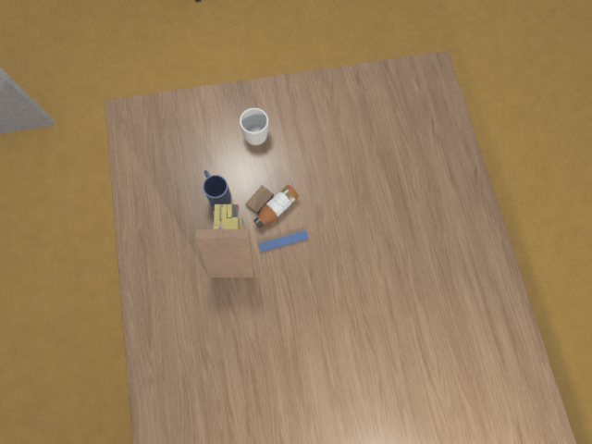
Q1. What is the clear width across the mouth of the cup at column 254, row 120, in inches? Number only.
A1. 3

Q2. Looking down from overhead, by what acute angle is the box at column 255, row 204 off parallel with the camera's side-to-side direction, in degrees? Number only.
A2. 51

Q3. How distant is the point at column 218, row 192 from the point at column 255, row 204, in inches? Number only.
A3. 5

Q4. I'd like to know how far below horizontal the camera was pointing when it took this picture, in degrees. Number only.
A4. 75

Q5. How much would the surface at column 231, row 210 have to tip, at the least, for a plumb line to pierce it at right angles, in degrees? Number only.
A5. 0

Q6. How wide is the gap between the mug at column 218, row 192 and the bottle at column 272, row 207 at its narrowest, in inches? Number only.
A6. 4

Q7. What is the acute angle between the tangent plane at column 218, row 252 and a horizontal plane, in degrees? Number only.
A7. 74

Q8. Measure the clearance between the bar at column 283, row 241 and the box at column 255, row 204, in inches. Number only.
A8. 3

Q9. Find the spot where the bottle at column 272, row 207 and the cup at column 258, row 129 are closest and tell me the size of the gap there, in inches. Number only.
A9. 6

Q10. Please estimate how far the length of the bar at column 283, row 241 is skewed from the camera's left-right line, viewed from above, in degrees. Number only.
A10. 16

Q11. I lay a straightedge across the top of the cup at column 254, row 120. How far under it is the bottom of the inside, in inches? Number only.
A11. 3

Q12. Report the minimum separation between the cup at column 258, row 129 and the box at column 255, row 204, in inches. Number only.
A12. 5

